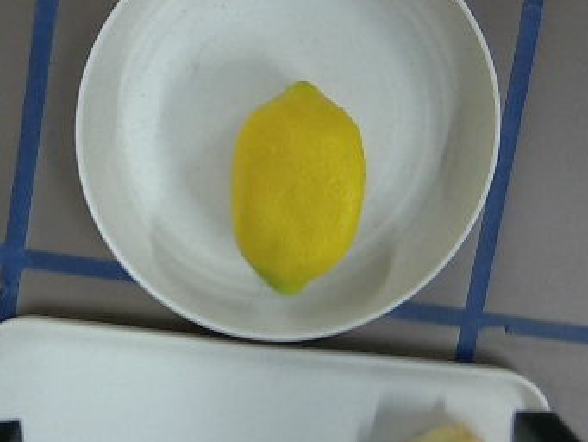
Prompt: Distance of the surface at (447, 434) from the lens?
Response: Roughly 0.431 m.

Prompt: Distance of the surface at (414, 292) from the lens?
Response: Roughly 0.396 m.

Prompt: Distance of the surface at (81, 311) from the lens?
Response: Roughly 0.400 m.

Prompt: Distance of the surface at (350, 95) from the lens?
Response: Roughly 0.393 m.

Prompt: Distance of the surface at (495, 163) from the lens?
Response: Roughly 0.389 m.

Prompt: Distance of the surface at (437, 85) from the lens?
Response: Roughly 0.394 m.

